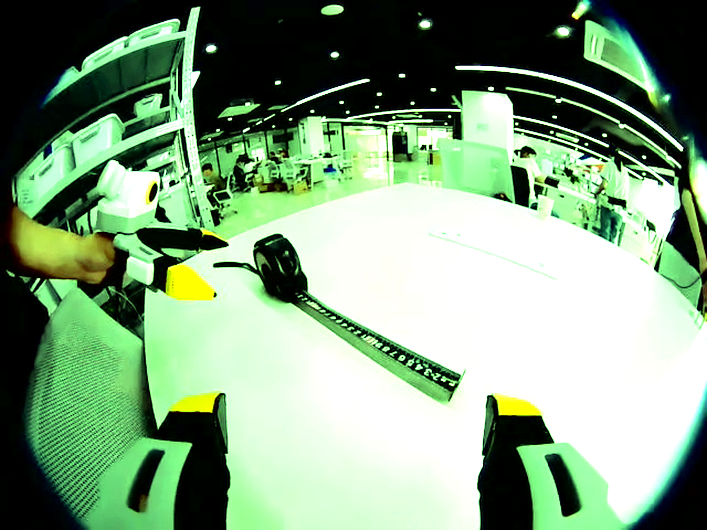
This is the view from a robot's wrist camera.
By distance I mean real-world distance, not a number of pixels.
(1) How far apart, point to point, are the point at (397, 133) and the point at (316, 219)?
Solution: 537.9 centimeters.
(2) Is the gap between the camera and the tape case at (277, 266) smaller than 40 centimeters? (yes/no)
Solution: Yes.
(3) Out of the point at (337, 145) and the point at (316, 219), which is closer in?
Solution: The point at (316, 219).
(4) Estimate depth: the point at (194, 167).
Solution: 75.2 centimeters.
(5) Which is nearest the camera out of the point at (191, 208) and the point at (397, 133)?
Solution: The point at (191, 208).
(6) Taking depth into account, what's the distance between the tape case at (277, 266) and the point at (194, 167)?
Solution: 89.2 centimeters.
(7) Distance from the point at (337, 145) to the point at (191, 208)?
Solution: 500.5 centimeters.
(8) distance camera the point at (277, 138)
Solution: 512.8 centimeters.
